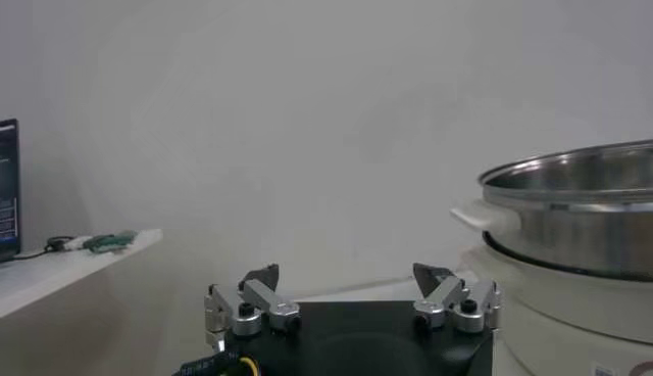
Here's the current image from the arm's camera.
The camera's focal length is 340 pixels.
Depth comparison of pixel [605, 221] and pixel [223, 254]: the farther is pixel [223, 254].
